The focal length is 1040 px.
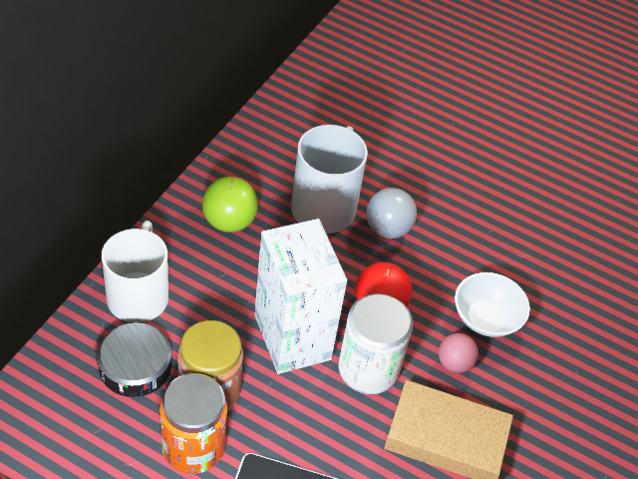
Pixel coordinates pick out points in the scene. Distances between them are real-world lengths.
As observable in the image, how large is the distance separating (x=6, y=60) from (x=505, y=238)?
0.70m

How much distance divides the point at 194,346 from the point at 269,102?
50.8 cm

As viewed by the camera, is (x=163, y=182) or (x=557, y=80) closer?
(x=557, y=80)

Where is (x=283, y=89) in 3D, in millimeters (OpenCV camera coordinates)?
(-53, -223, 1552)

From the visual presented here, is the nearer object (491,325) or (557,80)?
(491,325)

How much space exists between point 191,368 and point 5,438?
22.9 cm

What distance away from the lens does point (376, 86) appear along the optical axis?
1.57 meters

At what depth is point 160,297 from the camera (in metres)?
1.26

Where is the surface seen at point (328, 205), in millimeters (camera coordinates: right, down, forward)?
(12, -44, 1344)

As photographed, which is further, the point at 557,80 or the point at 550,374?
the point at 557,80

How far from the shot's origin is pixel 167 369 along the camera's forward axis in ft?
3.98

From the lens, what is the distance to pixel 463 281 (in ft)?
4.34

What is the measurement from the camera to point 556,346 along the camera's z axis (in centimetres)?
131.3

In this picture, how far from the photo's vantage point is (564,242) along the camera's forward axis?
1420mm

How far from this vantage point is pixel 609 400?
4.170 ft

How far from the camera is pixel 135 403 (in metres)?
1.21

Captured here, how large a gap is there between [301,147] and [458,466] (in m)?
0.45
